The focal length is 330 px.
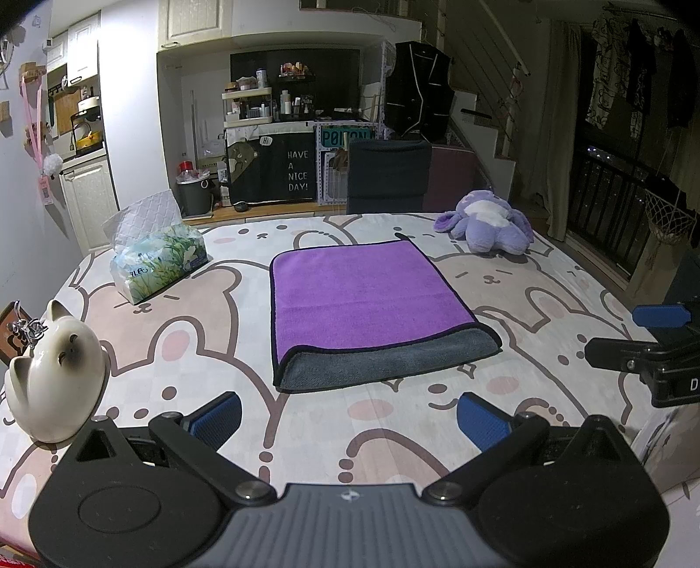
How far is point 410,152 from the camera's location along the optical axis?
1255 mm

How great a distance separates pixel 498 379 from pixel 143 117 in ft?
7.49

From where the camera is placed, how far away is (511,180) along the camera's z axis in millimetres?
2274

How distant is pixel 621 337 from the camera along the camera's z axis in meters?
0.44

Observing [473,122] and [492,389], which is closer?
[492,389]

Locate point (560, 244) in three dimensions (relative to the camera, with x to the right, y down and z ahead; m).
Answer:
(1.988, -0.695, 2.539)

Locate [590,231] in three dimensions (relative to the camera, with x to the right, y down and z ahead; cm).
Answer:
(223.5, -81.0, 232.3)

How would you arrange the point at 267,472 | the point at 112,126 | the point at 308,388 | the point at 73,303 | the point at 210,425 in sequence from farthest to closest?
the point at 112,126
the point at 73,303
the point at 308,388
the point at 267,472
the point at 210,425

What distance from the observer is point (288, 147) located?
1938 mm

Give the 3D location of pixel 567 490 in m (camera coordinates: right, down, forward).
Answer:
(0.045, 0.036, 0.050)

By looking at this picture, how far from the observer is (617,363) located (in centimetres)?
14.2

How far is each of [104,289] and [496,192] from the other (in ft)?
8.73

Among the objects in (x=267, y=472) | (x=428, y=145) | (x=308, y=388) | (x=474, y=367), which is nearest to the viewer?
(x=267, y=472)

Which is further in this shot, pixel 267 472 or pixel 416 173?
pixel 416 173

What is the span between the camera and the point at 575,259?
231.6cm

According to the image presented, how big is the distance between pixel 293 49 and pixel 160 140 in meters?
1.14

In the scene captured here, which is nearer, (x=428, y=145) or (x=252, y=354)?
(x=252, y=354)

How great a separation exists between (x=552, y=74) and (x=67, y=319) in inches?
140.35

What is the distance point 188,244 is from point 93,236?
2.19 metres

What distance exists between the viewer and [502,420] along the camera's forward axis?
10.1 centimetres

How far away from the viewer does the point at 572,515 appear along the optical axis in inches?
1.66

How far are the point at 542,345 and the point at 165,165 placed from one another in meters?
2.23

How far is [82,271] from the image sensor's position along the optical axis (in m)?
0.56
